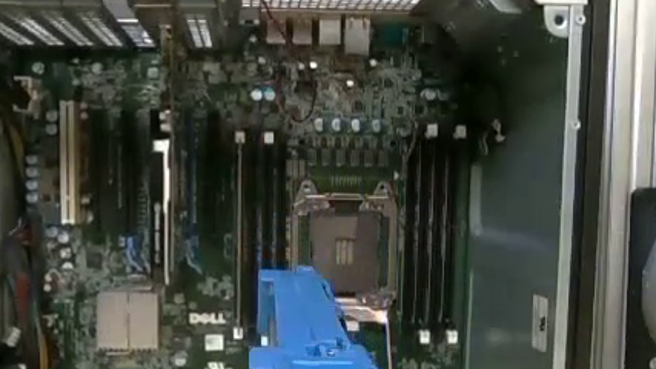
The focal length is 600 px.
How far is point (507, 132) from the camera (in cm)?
38.4
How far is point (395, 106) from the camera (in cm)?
43.3
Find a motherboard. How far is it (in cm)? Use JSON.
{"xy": [188, 171], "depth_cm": 42.7}
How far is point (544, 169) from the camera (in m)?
0.326
